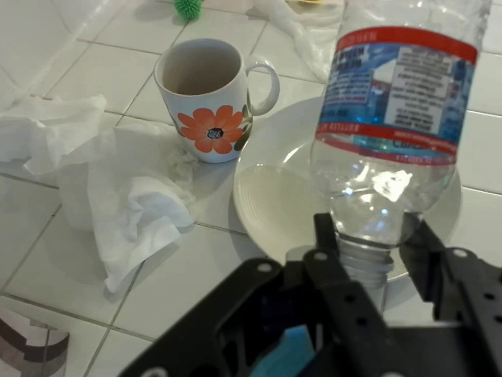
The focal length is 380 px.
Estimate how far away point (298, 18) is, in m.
0.53
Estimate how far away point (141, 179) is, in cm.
36.3
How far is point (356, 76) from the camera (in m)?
0.14
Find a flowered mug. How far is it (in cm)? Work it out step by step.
Position in the image: (200, 104)
Edges: (158, 60), (252, 124)
Apparent size = √((252 − 158)² + (124 − 60)²) = 114 px
Real size ≈ 10.6 cm
Depth = focal length × real size / apparent size = 380 × 10.6 / 114 = 35.3 cm
